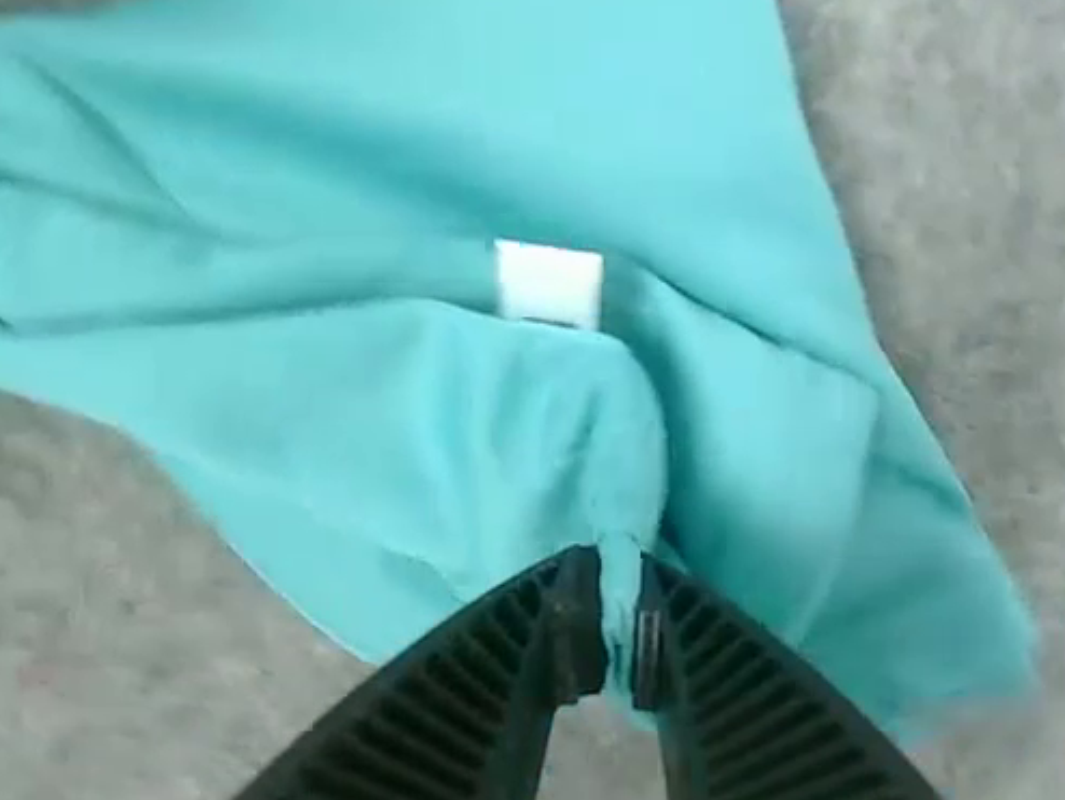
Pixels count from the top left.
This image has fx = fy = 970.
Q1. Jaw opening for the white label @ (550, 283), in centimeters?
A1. 1.2 cm

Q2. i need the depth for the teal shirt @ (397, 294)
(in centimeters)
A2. 14.8 cm

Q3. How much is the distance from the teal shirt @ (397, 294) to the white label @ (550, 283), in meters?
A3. 0.023 m

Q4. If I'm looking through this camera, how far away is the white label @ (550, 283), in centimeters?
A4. 14.9 cm

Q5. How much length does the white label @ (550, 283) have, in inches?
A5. 0.6 in

